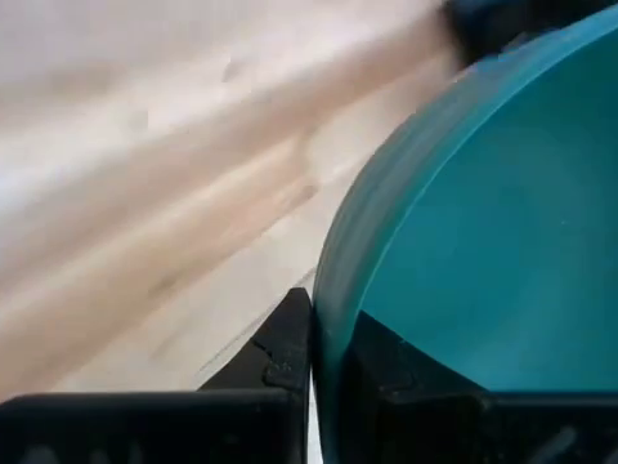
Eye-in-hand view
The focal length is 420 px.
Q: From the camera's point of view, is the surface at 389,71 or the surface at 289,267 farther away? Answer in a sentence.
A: The surface at 389,71 is the more distant one.
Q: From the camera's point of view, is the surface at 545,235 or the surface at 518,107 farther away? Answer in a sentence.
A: The surface at 545,235 is the more distant one.
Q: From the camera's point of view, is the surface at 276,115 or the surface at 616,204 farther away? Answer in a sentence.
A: The surface at 276,115 is the more distant one.
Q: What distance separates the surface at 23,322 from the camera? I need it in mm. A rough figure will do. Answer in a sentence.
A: I'd estimate 200 mm.
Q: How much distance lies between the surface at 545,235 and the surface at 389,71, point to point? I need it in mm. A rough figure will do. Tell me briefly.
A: About 371 mm.
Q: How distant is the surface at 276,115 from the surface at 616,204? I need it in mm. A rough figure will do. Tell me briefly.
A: Best guess: 253 mm.
